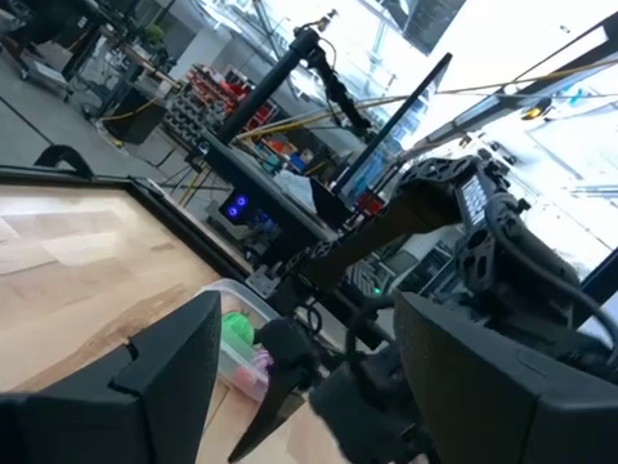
**Question:** Less than 100 inches from the camera: is that where the spot at pixel [201, 56] is? Yes or no?
**Answer:** No

**Question:** How distant is the spot at pixel [201, 56] from the spot at pixel [207, 52]? [inches] No need to be exact.
**Answer:** 3

**Question:** Give an estimate of the distance between the spot at pixel [134, 236] and the spot at pixel [610, 266]. [inches] No need to be exact.
**Answer:** 30

**Question:** how far away is the spot at pixel [37, 138] from the camera in this shot
[inches] No need to be exact.
**Answer:** 113

**Question:** I'm trying to figure out if the spot at pixel [610, 266] or the spot at pixel [327, 311] is closer to the camera. Which?
**Answer:** spot at pixel [610, 266]

